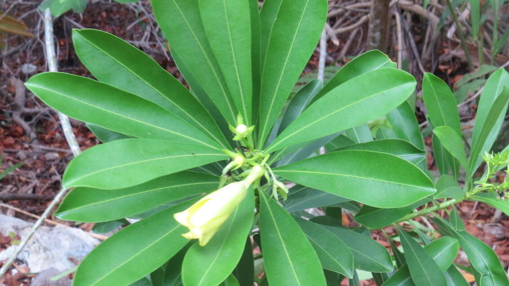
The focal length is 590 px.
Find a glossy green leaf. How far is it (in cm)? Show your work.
Position in the image: (112, 109)
Endpoints: (28, 81), (220, 146)
Span in pixels = √((220 − 28)² + (146 − 81)²) = 203 px
True span ≈ 13.3 cm
Depth = focal length × true span / span in pixels = 590 × 13.3 / 203 = 38.7 cm
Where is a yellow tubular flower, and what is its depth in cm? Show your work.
Position in the image: (215, 208)
Endpoints: (183, 236), (263, 169)
Span in pixels = √((263 − 183)² + (236 − 169)²) = 104 px
True span ≈ 6.3 cm
Depth = focal length × true span / span in pixels = 590 × 6.3 / 104 = 35.7 cm
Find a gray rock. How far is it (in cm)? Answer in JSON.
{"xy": [41, 242], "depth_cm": 97.9}
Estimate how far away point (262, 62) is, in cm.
42.6
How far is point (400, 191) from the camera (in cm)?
37.4
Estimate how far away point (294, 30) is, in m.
0.406
